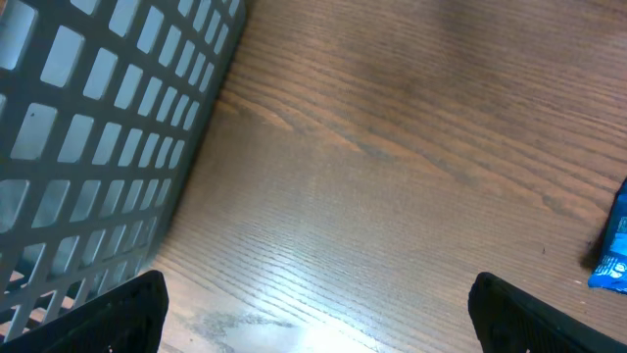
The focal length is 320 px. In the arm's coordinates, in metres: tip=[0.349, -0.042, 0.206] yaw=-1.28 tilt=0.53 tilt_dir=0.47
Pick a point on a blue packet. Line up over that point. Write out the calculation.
Blue packet: pixel (608, 277)
Spot straight below the gripper: (337, 226)
Gap right in the image ~ 0.231 m
Gap up in the image ~ -0.038 m
Image right, in the arm's axes = (cos(yaw), sin(yaw)) = (cos(-1.28), sin(-1.28)) = (0.287, -0.958)
Image up, in the arm's axes = (-sin(yaw), cos(yaw)) = (0.958, 0.287)
Move = gap right * image right + gap up * image up = 0.231 * (0.287, -0.958) + (-0.038) * (0.958, 0.287) = (0.030, -0.232) m
Goal = tip + move = (0.349, -0.042) + (0.030, -0.232) = (0.379, -0.274) m
Distance to move = sqrt(0.030**2 + (-0.232)**2) = 0.234 m
Already lined up (within 0.02 m)? 0.234 >= 0.02, so no
